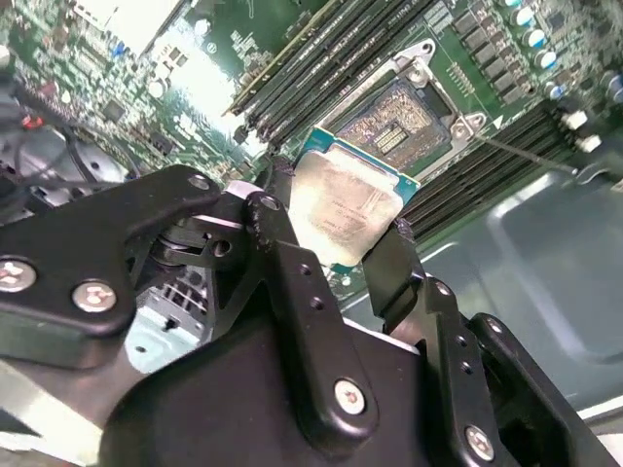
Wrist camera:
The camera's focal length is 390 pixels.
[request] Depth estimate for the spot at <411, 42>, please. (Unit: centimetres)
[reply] 21.2 centimetres
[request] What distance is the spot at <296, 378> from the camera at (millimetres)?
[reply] 65 millimetres
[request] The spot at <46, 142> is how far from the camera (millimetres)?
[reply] 252 millimetres
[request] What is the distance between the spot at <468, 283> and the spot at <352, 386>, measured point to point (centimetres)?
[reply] 20.8 centimetres
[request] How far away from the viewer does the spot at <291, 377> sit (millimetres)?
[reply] 66 millimetres
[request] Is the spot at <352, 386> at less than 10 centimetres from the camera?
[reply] yes
